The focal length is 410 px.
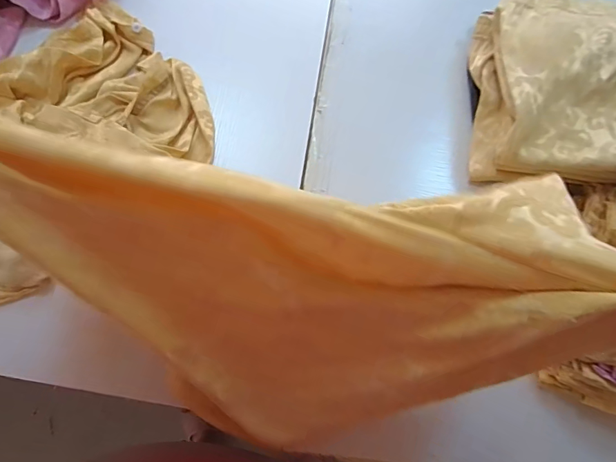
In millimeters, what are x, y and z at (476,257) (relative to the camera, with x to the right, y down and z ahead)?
(130, 23, 332)

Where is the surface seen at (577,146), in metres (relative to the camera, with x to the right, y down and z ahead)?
(0.354, -0.107, 0.589)

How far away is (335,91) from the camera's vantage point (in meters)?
0.686

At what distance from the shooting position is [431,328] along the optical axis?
361 mm

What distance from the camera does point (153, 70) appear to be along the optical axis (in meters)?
0.633

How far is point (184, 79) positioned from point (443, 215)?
1.601ft

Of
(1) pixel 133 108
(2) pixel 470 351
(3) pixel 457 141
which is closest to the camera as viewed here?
(2) pixel 470 351

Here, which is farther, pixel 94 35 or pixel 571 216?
pixel 94 35

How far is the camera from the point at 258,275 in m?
0.387

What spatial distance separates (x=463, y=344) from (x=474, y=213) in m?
0.112

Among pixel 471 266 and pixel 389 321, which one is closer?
pixel 471 266

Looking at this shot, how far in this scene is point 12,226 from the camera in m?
0.333

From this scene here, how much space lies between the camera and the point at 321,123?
0.660 m

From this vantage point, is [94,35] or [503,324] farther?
[94,35]

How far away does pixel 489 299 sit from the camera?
342 mm

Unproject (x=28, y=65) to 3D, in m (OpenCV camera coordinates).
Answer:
(-0.425, -0.248, 0.616)

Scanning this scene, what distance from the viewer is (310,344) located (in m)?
0.412

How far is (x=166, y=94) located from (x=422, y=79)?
16.42 inches

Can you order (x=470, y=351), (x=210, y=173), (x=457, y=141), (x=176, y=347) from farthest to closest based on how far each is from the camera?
(x=457, y=141), (x=176, y=347), (x=470, y=351), (x=210, y=173)

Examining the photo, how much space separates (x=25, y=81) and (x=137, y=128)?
7.35 inches

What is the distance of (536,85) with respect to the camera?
0.598m

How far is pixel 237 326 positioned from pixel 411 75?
0.533 m

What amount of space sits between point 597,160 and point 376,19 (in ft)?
1.340
